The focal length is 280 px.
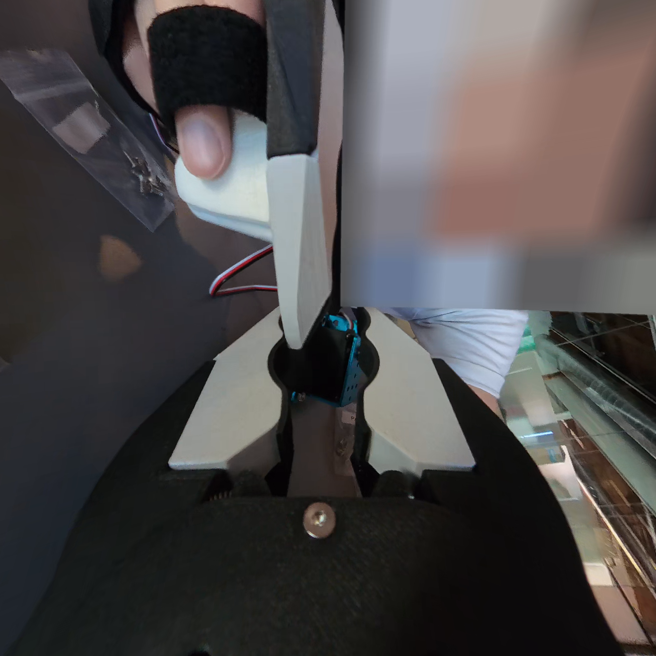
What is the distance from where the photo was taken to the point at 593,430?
4028 mm

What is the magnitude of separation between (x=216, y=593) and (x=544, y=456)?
4.050m

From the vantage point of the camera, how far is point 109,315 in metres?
0.097

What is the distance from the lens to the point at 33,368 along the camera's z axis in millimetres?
75

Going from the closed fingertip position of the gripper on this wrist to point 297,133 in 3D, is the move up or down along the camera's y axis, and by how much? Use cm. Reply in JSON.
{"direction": "up", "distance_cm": 3.7}

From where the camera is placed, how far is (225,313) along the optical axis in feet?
0.487

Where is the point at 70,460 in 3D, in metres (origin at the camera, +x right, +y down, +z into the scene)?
(-0.071, 0.037, 0.076)

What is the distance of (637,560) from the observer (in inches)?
150.54

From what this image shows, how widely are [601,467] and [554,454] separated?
7.632 ft

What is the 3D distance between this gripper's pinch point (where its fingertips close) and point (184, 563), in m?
0.122

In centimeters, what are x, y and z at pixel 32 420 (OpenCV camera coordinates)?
(-7.7, 2.4, 7.2)

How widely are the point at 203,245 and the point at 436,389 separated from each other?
5.40 inches

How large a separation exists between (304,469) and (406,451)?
0.380ft

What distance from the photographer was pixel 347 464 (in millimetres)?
206

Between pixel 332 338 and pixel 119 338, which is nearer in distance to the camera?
pixel 119 338

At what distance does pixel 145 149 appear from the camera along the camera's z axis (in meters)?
0.136

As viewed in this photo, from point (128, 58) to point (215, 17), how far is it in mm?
63

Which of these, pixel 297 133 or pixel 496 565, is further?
pixel 297 133

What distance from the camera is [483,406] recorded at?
7.7 centimetres

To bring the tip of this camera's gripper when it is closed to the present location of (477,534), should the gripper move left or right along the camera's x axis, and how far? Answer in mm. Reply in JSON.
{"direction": "right", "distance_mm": 27}

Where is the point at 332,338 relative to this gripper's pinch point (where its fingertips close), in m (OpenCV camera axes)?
(0.003, 0.020, 0.000)

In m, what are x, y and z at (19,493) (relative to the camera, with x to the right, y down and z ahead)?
(-0.074, 0.040, 0.066)

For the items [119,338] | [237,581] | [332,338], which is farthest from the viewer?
[332,338]

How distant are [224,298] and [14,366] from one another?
87 millimetres

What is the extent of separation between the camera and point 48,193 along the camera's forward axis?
0.304ft

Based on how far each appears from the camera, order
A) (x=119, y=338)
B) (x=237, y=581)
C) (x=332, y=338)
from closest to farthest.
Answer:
(x=237, y=581) < (x=119, y=338) < (x=332, y=338)
